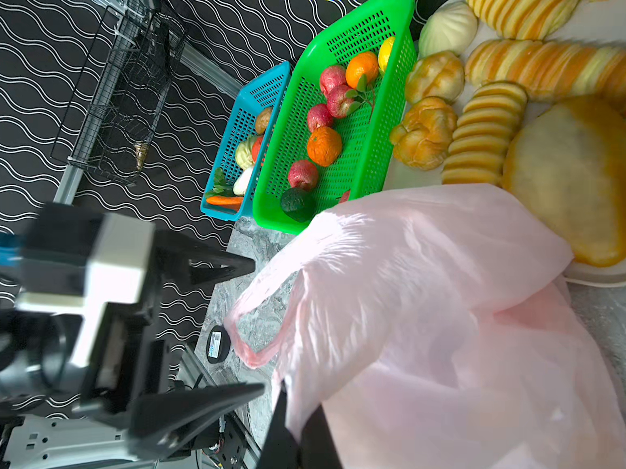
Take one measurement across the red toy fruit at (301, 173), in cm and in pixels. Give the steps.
Physical size: about 6.0 cm
Opposite edges: (289, 171), (318, 178)
Apparent size = sqrt((318 - 289)^2 + (178 - 171)^2) = 30 px
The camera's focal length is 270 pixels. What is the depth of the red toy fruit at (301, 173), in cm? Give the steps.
Distance from the camera = focal length * physical size / apparent size = 270 * 6.0 / 30 = 54.0 cm
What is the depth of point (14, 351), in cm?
16.7
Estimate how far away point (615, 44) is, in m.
0.266
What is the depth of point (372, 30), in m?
0.462
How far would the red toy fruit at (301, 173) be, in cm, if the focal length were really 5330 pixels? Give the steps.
Distance from the camera = focal length * physical size / apparent size = 5330 * 6.0 / 30 = 1066.0 cm
